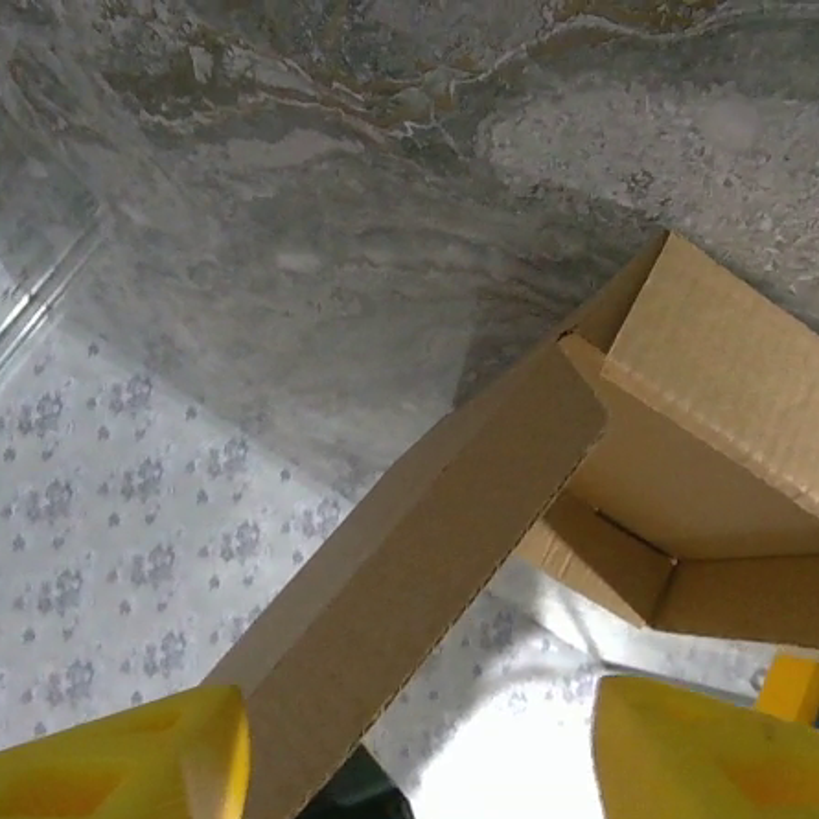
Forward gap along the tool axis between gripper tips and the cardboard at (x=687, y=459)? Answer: 0.169 m.
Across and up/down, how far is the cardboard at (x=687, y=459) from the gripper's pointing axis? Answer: 0.102 m to the right, then 0.047 m down.
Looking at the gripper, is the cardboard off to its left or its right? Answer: Right.
